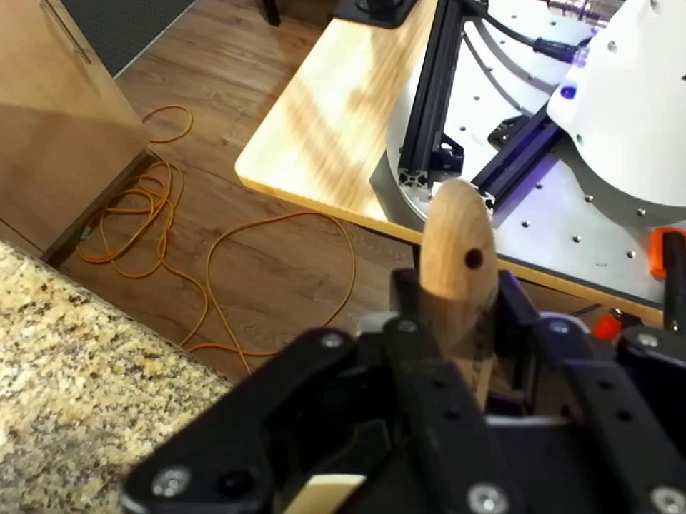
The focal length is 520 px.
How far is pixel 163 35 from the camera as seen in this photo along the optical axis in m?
2.061

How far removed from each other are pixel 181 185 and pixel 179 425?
135.3cm

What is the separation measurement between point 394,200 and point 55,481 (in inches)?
13.80

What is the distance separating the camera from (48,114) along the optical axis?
1349mm

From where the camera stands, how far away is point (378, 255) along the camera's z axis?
4.720ft

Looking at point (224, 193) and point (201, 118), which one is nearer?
point (224, 193)

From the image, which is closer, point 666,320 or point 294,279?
point 666,320

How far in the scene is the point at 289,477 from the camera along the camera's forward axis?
100 millimetres

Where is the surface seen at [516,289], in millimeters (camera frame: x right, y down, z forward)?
(50, 9, 148)

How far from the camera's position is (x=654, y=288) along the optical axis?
37.4 cm

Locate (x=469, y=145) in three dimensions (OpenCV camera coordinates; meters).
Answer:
(0.112, -0.098, 0.457)

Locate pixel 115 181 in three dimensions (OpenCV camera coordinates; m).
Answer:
(-0.693, -0.230, 1.628)

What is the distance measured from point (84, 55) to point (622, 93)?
1.382 m

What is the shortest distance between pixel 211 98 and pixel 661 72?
5.676 ft

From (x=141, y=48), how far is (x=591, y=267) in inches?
80.62

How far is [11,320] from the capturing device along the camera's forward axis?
0.494 m

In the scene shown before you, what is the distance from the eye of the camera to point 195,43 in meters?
2.019

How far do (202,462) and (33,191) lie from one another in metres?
1.552

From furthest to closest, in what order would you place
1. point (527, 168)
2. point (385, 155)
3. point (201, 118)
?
point (201, 118), point (385, 155), point (527, 168)

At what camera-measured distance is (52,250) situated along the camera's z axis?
5.035ft

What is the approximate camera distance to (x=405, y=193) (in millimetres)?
445

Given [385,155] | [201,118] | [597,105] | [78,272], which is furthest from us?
[201,118]

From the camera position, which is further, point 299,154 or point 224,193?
point 224,193
